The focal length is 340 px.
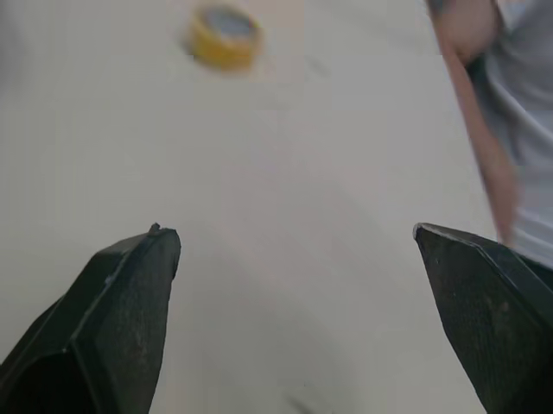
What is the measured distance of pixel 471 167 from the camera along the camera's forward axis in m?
0.254

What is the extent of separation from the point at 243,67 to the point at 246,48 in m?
0.013

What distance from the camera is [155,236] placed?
8.4cm

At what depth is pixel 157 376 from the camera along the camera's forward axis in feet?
0.251

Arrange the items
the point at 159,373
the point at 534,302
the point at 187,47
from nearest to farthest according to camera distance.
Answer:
the point at 534,302 < the point at 159,373 < the point at 187,47

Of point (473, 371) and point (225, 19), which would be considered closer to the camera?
point (473, 371)

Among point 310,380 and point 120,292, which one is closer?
point 120,292

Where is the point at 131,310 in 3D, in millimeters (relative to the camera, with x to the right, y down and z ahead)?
(-27, 20, 65)

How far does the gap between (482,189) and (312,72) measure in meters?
0.149

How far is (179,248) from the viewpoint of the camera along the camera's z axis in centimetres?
10.1

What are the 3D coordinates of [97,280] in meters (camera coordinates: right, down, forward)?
(-0.033, 0.014, 0.063)

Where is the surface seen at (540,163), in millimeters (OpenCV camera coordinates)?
(411, -67, 523)

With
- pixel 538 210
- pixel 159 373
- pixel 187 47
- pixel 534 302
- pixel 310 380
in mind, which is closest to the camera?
pixel 534 302

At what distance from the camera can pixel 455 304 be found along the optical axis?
7.9 centimetres

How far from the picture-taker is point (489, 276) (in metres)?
0.065

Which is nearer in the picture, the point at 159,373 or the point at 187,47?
the point at 159,373

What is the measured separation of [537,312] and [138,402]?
0.073m

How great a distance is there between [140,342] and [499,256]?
0.073m

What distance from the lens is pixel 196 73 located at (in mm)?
210

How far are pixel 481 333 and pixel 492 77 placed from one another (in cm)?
63.7

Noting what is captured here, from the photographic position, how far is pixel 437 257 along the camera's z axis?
88mm

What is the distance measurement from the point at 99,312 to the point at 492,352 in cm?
7.3

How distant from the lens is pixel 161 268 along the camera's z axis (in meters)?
0.085
